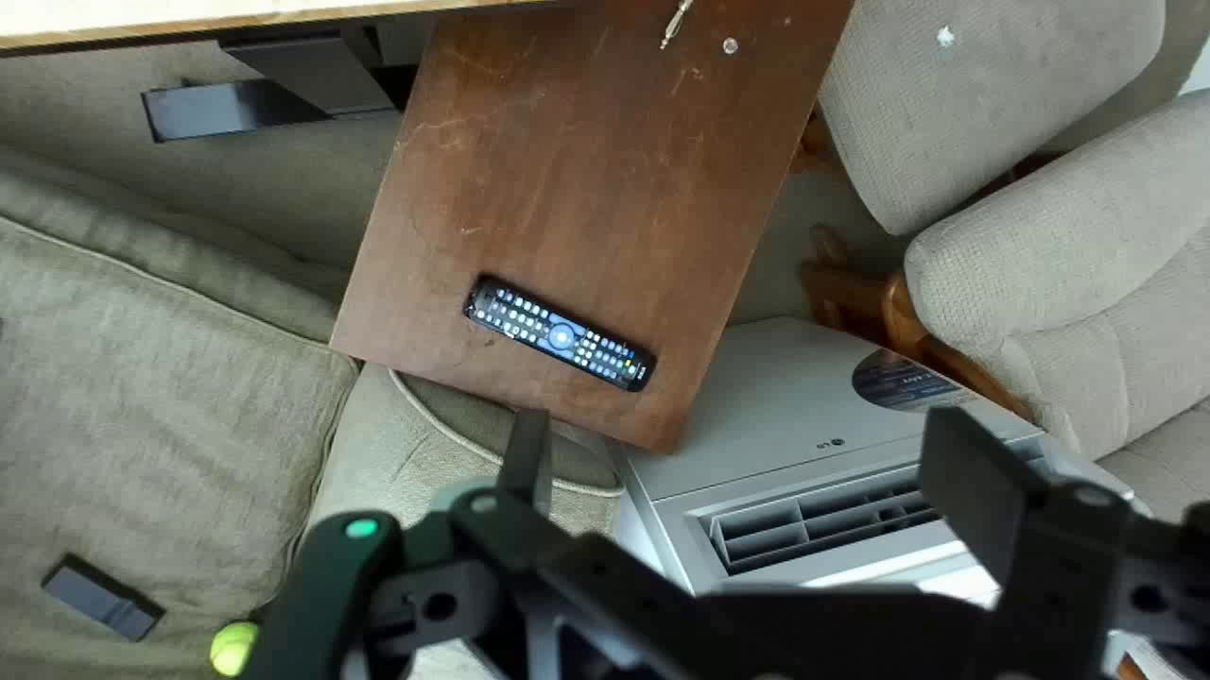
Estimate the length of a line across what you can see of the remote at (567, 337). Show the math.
True size: about 21.2 cm
Edge pixels: (470, 294), (650, 374)
Size in the image = sqrt((650 - 470)^2 + (374 - 294)^2) = 197 px
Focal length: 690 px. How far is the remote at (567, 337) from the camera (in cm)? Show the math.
Distance = focal length * true size / size in the image = 690 * 21.2 / 197 = 74.3 cm
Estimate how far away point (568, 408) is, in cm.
77.5
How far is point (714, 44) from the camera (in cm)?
71.8
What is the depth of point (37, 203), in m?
0.750
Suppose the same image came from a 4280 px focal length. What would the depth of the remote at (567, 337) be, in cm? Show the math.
Distance = focal length * true size / size in the image = 4280 * 21.2 / 197 = 460.6 cm
